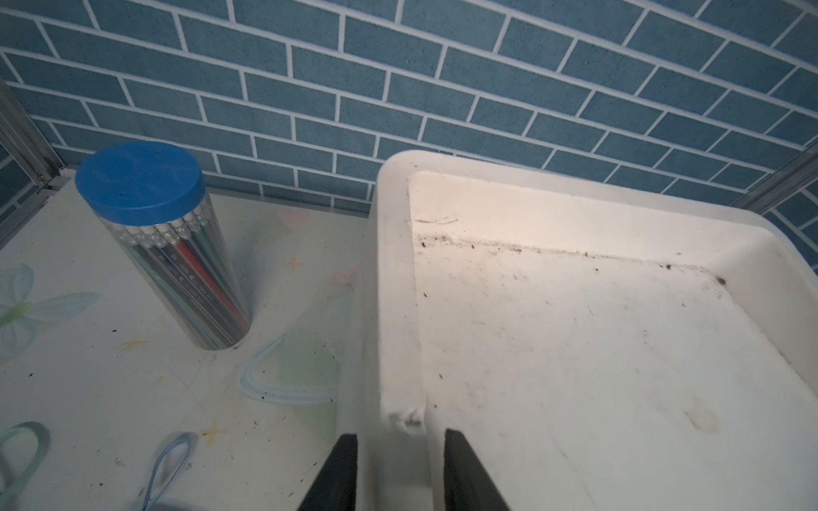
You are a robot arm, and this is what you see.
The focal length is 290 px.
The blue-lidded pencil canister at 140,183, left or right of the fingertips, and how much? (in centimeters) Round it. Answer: left: 17 centimeters
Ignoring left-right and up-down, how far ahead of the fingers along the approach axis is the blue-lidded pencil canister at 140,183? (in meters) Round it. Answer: 0.13 meters
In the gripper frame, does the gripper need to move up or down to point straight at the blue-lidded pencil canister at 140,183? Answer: up
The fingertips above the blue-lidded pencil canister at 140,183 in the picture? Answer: no
